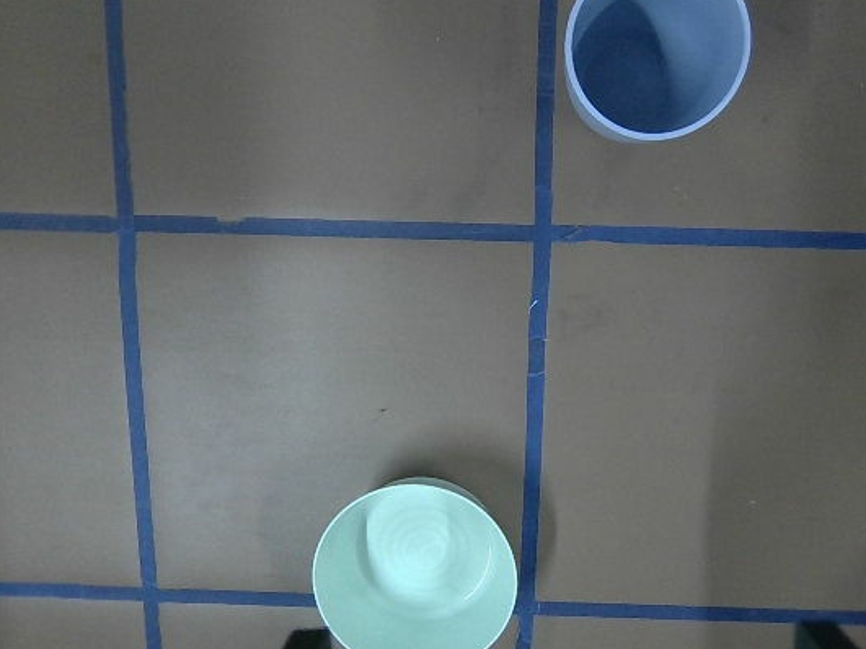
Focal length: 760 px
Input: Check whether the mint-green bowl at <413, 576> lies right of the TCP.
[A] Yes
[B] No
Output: [B]
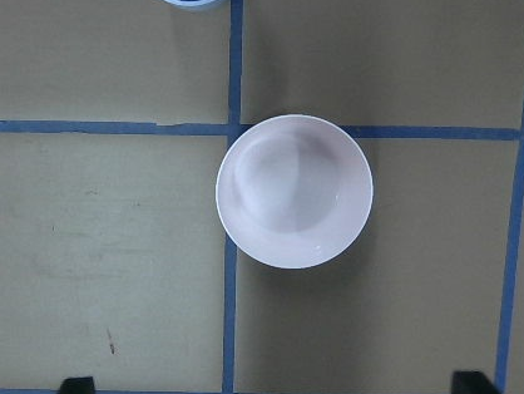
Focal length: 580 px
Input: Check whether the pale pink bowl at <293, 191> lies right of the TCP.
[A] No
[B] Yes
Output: [B]
